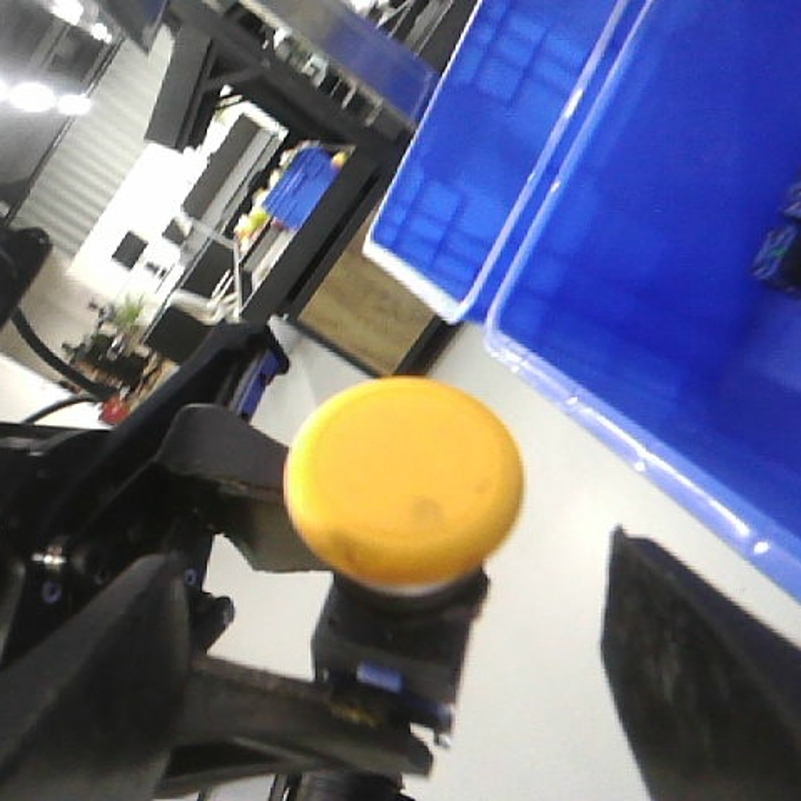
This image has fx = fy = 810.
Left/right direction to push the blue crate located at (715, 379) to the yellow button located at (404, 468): left.
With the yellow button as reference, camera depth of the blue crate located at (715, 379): farther.
